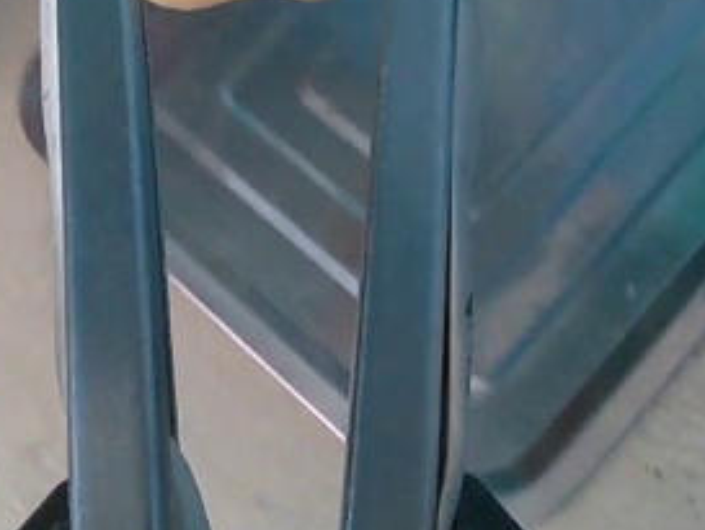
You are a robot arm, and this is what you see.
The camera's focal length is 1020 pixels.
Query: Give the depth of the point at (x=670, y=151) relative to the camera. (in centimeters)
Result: It's 38.4 cm away.
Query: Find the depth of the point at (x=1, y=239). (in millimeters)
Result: I'd say 386 mm.
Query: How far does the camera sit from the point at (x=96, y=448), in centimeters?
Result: The point at (x=96, y=448) sits about 8.0 cm away.
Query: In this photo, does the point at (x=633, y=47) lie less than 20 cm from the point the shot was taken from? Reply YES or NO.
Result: NO
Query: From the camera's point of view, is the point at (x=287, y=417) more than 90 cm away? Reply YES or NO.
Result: NO
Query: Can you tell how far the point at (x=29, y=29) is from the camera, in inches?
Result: It's 16.1 in away.
